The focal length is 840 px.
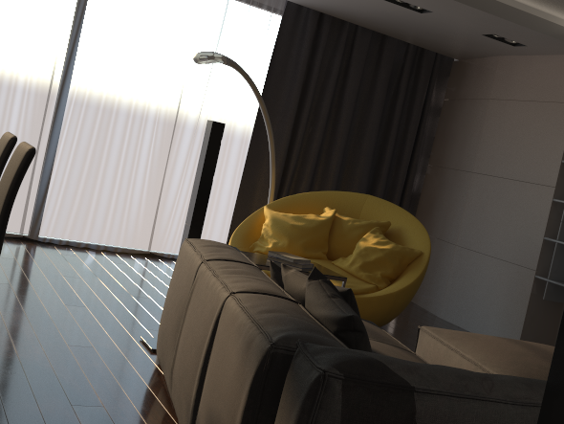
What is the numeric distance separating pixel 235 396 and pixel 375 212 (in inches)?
168

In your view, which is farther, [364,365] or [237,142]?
[237,142]

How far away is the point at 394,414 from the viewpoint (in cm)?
214

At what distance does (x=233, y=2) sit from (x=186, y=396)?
523 cm

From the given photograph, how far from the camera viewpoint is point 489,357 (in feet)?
13.7

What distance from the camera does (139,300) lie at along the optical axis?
19.2 ft

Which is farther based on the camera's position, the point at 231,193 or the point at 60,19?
the point at 231,193

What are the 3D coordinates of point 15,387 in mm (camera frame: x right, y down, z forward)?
(-1086, 722, 3651)

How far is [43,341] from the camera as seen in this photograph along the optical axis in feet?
14.5

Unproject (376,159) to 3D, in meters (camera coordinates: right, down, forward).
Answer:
(0.95, -0.53, 8.48)

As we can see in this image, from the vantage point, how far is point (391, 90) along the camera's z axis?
27.6 feet

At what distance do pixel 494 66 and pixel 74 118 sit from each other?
3.74 m

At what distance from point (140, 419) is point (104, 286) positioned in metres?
2.66

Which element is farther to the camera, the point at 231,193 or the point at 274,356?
the point at 231,193

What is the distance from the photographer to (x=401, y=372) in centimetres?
221

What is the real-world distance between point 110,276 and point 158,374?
243cm

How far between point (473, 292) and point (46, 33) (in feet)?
13.7

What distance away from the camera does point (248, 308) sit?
2.82 m

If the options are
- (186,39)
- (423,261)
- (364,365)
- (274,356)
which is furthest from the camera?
(186,39)

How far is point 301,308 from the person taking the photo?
301 centimetres

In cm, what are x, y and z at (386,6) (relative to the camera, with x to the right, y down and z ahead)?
(83, -163, 663)

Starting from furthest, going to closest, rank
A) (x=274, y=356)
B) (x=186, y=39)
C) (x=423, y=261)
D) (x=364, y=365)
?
1. (x=186, y=39)
2. (x=423, y=261)
3. (x=274, y=356)
4. (x=364, y=365)

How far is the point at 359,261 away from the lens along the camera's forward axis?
603 cm
